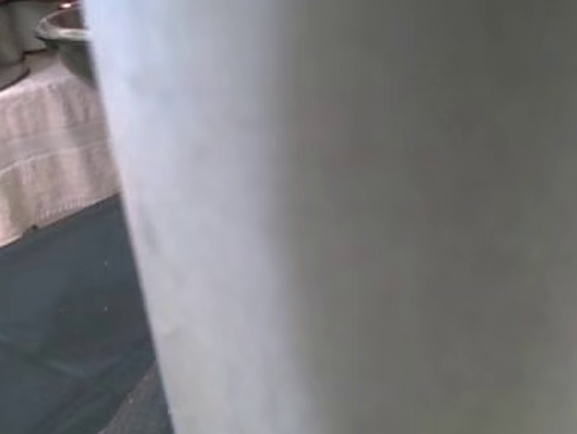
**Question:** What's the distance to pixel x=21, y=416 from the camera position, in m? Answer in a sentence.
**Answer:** Seen from the camera, pixel x=21, y=416 lies at a depth of 0.300 m.

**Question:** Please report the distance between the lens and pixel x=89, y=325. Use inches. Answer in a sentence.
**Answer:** Pixel x=89, y=325 has a depth from the camera of 14.2 in.

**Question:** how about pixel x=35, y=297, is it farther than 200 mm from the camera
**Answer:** Yes.

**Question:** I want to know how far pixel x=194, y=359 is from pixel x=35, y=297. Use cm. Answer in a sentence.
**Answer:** distance from pixel x=194, y=359 to pixel x=35, y=297 is roughly 36.4 cm

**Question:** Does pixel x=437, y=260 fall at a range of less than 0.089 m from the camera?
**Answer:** Yes.

